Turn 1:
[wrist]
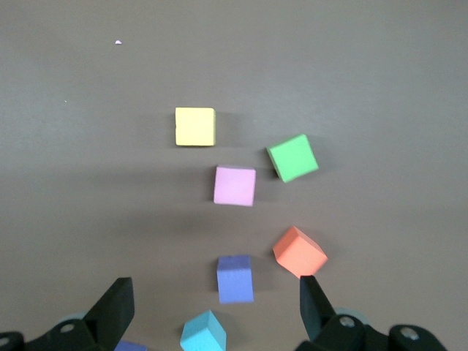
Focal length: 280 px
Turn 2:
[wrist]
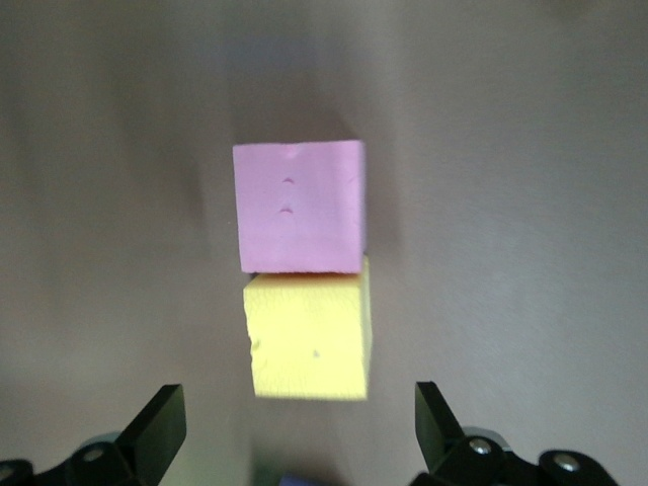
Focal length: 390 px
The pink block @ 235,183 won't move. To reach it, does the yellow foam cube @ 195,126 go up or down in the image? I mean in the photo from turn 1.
down
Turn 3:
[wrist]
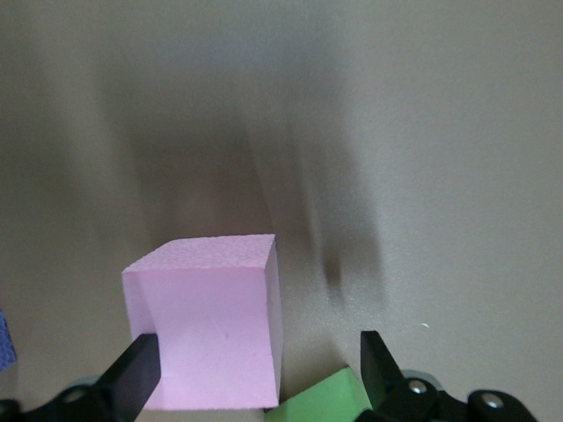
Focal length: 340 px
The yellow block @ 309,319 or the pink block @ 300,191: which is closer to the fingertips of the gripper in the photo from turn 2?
the yellow block
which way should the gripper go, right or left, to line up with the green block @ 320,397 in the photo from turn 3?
right
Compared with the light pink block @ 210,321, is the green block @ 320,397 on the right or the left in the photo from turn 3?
right
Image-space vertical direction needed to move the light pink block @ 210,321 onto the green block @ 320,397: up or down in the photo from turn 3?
down
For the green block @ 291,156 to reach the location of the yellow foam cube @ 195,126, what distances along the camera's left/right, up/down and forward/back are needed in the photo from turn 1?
left 150 mm; up 46 mm; back 14 mm
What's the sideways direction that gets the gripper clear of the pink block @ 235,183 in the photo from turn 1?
left
